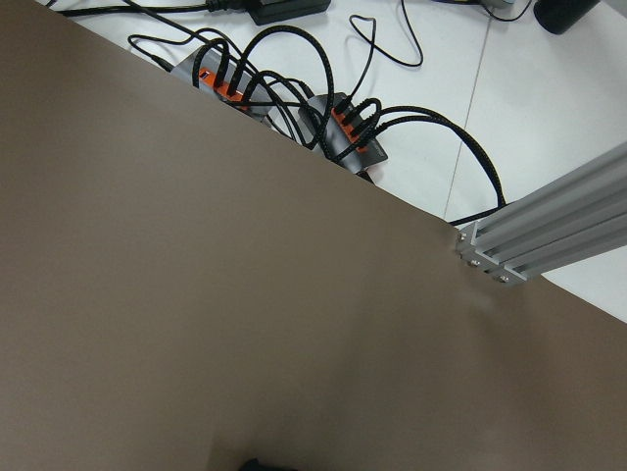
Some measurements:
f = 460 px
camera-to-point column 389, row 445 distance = 33.7 centimeters
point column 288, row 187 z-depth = 38.4 centimeters
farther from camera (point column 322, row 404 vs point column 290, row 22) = point column 290, row 22
